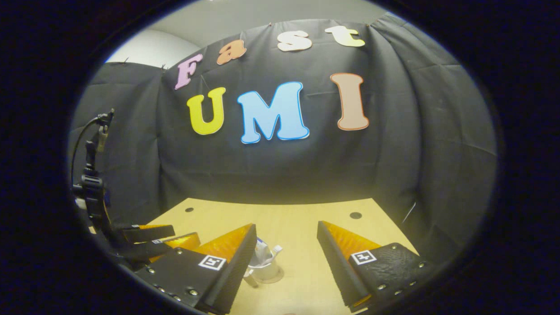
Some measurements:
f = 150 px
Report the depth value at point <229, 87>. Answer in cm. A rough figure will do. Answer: 72 cm
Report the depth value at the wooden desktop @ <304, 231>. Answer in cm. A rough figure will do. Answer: 47 cm
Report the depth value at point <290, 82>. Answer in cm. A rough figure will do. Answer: 62 cm
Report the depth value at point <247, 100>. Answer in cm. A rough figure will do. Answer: 70 cm
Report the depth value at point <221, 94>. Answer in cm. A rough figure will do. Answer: 74 cm
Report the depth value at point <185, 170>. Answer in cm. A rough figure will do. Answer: 86 cm
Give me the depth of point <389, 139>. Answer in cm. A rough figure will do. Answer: 53 cm
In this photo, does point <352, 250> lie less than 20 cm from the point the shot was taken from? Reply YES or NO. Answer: YES
